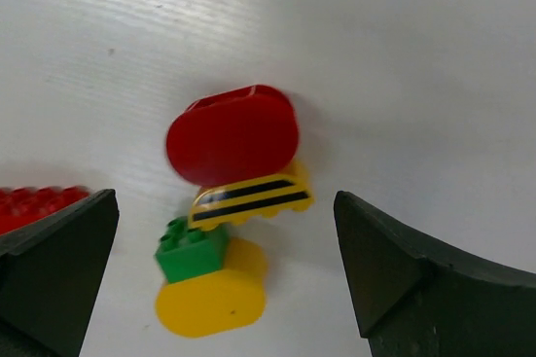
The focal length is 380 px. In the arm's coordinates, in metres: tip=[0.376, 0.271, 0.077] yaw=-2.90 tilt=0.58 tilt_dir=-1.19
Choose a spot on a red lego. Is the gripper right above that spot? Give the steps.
Red lego: pixel (7, 209)
Going straight down, the gripper lands at: (233, 171)
Error right in the image ≈ -0.123 m
Error up in the image ≈ -0.028 m
Image right, in the arm's axes = (cos(yaw), sin(yaw)) = (cos(-2.90), sin(-2.90)) = (-0.971, -0.239)
Image up, in the arm's axes = (-sin(yaw), cos(yaw)) = (0.239, -0.971)
Move = error right × image right + error up × image up = -0.123 × (-0.971, -0.239) + (-0.028) × (0.239, -0.971) = (0.113, 0.057) m
Target = tip + move = (0.376, 0.271) + (0.113, 0.057) = (0.489, 0.328) m
Length of the move = √(0.113² + 0.057²) = 0.127 m
Lined up (within 0.02 m)? 0.127 ≥ 0.02, so no
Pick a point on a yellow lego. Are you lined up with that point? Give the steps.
Yellow lego: pixel (233, 202)
Going straight down, the gripper lands at: (233, 171)
Error right in the image ≈ 0.000 m
Error up in the image ≈ -0.016 m
Image right, in the arm's axes = (cos(yaw), sin(yaw)) = (cos(-2.90), sin(-2.90)) = (-0.971, -0.239)
Image up, in the arm's axes = (-sin(yaw), cos(yaw)) = (0.239, -0.971)
Move = error right × image right + error up × image up = 0.000 × (-0.971, -0.239) + (-0.016) × (0.239, -0.971) = (-0.004, 0.016) m
Target = tip + move = (0.376, 0.271) + (-0.004, 0.016) = (0.372, 0.287) m
Length of the move = √((-0.004)² + 0.016²) = 0.016 m
Lined up (within 0.02 m)? 0.016 < 0.02, so yes
